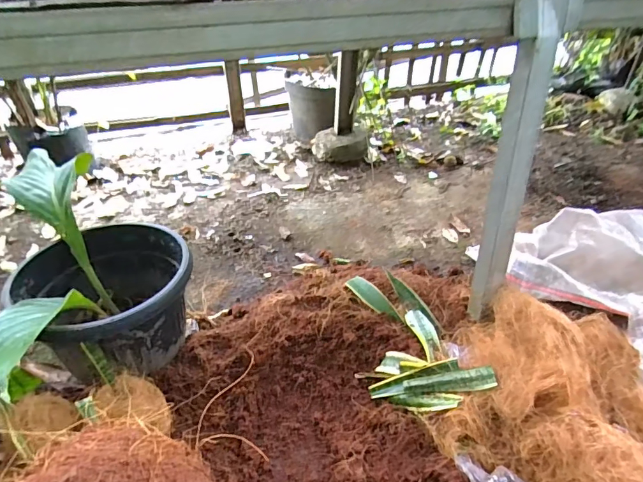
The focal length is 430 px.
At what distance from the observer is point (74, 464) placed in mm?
235

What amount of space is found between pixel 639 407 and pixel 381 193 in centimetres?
99.8

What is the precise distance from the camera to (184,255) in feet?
2.85

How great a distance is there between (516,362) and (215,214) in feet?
3.35

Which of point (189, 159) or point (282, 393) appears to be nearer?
point (282, 393)

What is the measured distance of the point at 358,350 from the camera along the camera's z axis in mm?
949

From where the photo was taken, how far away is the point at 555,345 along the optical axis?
30.24 inches

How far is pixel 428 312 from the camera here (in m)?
1.03

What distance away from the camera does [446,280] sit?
1103mm

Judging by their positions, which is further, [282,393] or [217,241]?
[217,241]

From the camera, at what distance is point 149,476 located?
0.793 feet

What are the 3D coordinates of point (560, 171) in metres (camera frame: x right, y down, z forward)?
(0.896, -0.262, 1.621)

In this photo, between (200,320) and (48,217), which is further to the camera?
(200,320)

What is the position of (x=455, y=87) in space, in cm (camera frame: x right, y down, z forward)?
(70.4, -81.2, 227.6)

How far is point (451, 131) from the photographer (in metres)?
2.02

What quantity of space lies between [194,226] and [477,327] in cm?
91.3

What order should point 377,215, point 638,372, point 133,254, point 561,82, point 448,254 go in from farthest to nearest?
point 561,82 > point 377,215 > point 448,254 > point 133,254 > point 638,372

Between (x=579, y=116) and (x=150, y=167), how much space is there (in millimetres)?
1927

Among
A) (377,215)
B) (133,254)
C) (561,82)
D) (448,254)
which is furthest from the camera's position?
(561,82)

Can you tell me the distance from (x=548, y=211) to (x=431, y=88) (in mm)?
1115

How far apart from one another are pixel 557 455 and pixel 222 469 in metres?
0.56

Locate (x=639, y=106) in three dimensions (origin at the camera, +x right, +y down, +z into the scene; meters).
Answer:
(1.392, -0.591, 1.891)

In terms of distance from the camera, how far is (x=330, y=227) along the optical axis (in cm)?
140.4
